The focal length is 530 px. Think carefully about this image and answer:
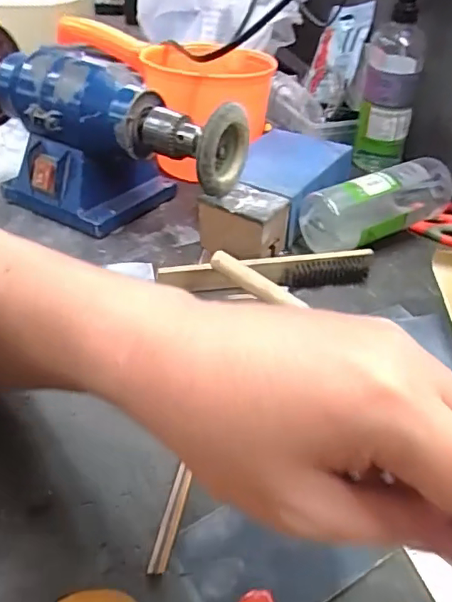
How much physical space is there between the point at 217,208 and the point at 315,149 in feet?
0.547

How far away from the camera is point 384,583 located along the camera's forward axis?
263mm

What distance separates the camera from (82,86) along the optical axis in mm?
503

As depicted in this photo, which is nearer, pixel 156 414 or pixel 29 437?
pixel 156 414

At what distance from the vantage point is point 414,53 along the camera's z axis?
2.099 ft

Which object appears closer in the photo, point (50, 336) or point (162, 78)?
point (50, 336)

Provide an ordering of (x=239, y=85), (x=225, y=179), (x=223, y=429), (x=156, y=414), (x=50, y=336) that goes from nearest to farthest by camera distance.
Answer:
1. (x=223, y=429)
2. (x=156, y=414)
3. (x=50, y=336)
4. (x=225, y=179)
5. (x=239, y=85)

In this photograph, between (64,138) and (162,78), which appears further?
(162,78)

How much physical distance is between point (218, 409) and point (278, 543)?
5.56 inches

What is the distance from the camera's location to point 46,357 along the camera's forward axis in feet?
0.777

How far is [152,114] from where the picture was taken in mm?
492

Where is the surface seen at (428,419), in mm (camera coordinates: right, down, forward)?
(61, 35, 152)

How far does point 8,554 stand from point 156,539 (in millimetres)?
77

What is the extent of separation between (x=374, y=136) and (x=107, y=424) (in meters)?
0.504

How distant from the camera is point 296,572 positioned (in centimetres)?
26.5

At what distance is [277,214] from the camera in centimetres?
48.4

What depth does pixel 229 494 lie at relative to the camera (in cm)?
18.0

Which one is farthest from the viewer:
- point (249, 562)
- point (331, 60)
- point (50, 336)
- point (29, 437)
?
point (331, 60)

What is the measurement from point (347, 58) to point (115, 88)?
39.5cm

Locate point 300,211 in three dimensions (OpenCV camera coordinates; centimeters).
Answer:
(7.5, -8.8, 52.3)

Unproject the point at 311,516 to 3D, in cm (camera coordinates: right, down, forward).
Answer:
(2.9, 7.3, 17.3)

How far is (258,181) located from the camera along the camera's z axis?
52.9cm

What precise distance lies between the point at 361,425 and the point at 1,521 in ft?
0.757
